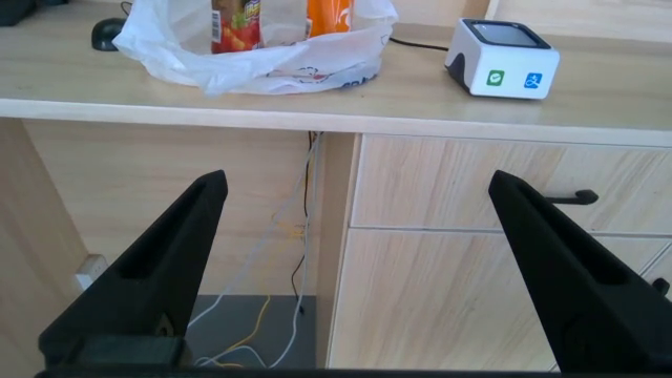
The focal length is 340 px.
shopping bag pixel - <263, 61>
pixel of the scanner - <502, 61>
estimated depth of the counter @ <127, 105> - 34.0 cm
